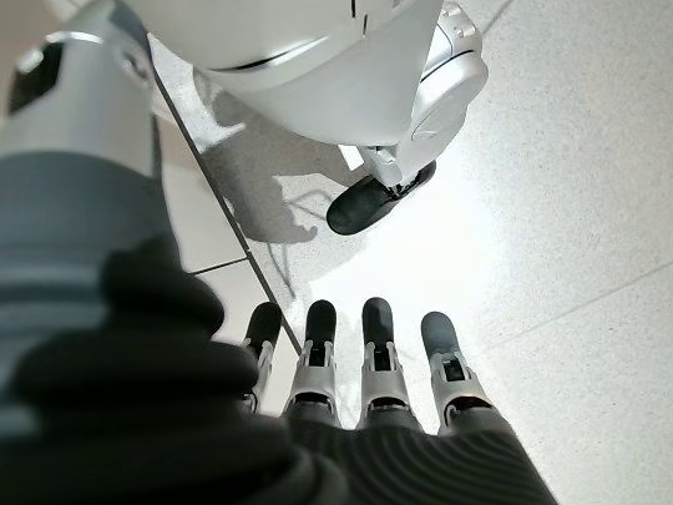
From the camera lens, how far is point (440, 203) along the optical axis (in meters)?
0.600

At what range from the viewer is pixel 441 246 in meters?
0.603

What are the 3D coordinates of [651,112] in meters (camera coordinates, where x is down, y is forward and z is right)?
(-0.207, 0.581, 0.464)

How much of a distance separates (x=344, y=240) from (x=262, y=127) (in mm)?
219

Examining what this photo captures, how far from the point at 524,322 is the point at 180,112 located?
0.620 m

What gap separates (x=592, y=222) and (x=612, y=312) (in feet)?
0.450

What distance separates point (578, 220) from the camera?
594 mm

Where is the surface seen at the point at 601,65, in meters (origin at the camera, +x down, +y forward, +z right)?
(-0.278, 0.579, 0.392)

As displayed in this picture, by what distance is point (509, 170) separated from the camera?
0.594m

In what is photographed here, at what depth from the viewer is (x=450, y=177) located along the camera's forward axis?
59.8 centimetres

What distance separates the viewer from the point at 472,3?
0.582m

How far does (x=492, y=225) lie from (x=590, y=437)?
345 millimetres

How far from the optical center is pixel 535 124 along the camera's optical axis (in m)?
0.589

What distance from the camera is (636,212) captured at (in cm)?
59.0

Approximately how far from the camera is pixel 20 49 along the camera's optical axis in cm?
29.0

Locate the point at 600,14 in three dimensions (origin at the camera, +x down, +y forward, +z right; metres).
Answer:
(-0.352, 0.574, 0.388)

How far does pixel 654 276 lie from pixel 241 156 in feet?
2.129

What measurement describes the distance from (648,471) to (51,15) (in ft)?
3.079
